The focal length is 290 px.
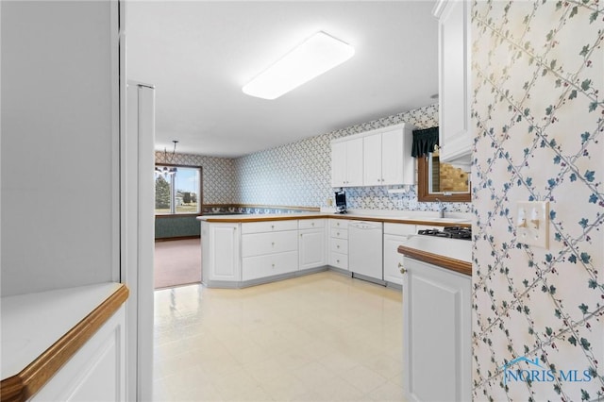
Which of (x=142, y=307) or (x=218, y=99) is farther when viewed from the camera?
(x=218, y=99)

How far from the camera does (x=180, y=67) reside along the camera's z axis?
2826 millimetres

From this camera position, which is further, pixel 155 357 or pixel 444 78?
pixel 155 357

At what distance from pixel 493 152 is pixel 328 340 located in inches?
74.6

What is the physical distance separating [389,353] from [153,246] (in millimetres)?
1735

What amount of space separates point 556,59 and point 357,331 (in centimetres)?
226

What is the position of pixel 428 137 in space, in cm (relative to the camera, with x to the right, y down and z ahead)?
(166, -84, 379)

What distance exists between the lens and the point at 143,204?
1.44 metres

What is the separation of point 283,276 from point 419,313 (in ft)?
9.40

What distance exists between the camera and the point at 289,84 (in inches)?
115

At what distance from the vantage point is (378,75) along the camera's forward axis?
299cm

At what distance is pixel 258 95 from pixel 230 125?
6.80 feet

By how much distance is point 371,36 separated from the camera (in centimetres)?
227

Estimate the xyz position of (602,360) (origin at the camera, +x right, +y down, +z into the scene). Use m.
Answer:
(0.62, 0.33, 0.60)

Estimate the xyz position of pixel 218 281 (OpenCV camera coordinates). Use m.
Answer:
(-1.06, 1.02, 3.65)

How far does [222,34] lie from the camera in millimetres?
2246

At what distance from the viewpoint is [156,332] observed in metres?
2.41

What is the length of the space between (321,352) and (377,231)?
203 cm

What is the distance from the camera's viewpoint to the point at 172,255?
5.70 meters

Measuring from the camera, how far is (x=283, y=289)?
143 inches

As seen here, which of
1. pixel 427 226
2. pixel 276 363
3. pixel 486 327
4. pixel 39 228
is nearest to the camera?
pixel 39 228

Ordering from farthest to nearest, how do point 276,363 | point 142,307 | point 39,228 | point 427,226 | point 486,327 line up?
point 427,226, point 276,363, point 142,307, point 486,327, point 39,228

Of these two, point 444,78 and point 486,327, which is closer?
point 486,327
